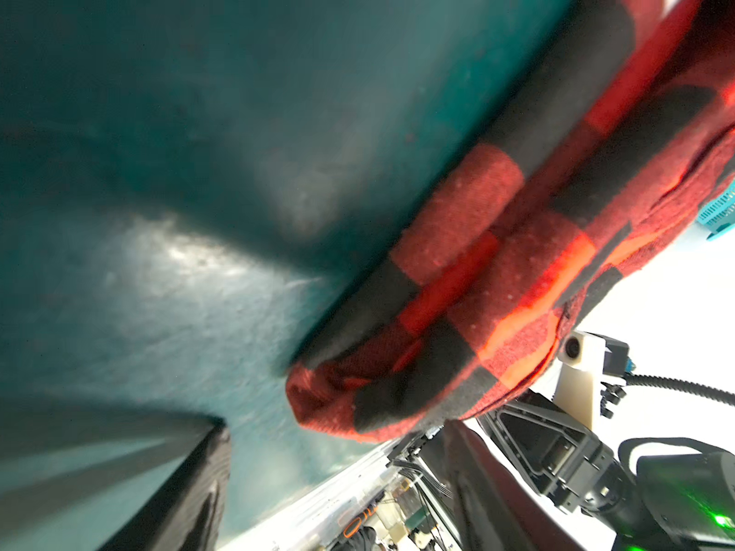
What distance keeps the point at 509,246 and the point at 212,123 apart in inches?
2.97

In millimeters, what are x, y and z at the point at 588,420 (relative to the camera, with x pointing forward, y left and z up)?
(313, -205, -126)

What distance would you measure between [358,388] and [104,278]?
2.77 inches

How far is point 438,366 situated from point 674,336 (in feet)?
2.423

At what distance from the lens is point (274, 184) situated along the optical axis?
0.052m

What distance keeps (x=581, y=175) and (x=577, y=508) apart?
0.357m

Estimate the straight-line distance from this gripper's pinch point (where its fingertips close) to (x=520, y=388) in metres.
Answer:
0.101

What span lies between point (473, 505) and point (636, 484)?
33.7 cm

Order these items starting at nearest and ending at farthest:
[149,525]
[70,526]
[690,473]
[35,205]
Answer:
[35,205] < [149,525] < [70,526] < [690,473]

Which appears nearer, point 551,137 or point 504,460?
point 551,137

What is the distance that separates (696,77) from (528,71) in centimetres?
3.7

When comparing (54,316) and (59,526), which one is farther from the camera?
(59,526)

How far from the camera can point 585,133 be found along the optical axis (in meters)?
0.082

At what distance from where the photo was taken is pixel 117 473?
0.251 ft

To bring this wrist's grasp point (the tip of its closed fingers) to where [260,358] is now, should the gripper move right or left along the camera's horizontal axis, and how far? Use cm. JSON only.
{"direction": "left", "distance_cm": 2.1}

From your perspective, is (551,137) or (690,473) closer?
(551,137)

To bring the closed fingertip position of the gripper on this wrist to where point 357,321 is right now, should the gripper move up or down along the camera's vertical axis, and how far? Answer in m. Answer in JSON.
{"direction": "up", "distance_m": 0.036}

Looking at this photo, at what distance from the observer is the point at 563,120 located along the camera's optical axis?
7.6 cm

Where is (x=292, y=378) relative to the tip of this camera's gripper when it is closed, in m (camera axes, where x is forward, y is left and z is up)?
(0.002, 0.014, 0.018)

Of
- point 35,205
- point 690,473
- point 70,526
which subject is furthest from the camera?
point 690,473

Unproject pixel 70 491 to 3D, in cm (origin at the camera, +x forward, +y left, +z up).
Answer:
(6.9, 7.2, -4.9)

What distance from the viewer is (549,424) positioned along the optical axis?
12.36 inches

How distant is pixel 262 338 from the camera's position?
0.079 metres

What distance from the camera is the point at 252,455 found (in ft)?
0.424

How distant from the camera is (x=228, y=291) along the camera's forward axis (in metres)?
0.061

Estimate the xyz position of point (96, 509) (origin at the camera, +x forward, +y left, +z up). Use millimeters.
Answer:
(81, 76, -62)

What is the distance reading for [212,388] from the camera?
0.260 feet
